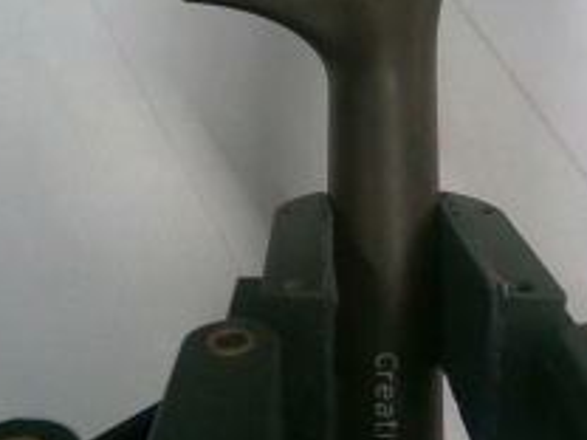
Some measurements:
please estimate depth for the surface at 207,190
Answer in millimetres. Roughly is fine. The range from the camera to the surface at 207,190 is 160 mm.
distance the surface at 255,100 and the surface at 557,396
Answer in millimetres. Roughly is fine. The distance from the surface at 255,100 to the surface at 557,396 is 122 mm.
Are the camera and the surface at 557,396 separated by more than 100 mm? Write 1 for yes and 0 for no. 0
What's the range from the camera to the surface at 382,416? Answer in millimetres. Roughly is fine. The surface at 382,416 is at a depth of 81 mm.
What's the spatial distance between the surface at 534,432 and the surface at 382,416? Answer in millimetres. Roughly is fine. A straight line from the surface at 534,432 to the surface at 382,416 would be 19 mm long.
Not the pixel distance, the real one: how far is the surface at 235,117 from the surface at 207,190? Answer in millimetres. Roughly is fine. The surface at 235,117 and the surface at 207,190 sit about 22 mm from each other.
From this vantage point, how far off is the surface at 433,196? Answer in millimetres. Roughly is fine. From the lens, the surface at 433,196 is about 91 mm away.
